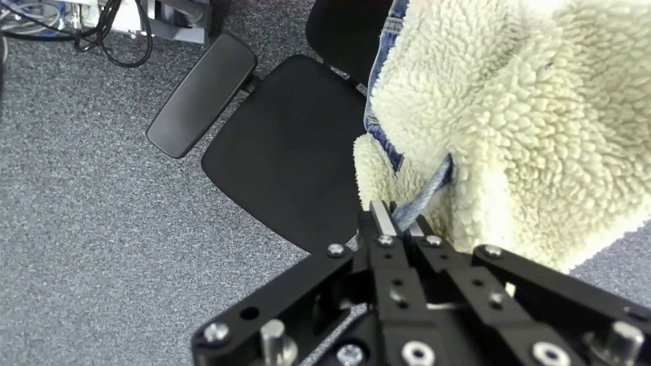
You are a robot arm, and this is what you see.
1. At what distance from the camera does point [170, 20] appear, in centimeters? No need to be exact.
114 cm.
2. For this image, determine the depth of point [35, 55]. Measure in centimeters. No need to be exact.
124 cm.
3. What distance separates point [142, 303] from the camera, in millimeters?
1560 mm.
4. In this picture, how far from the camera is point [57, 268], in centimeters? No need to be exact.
149 cm.
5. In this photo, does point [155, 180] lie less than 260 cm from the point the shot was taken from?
Yes.
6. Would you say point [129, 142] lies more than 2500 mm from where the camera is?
No.
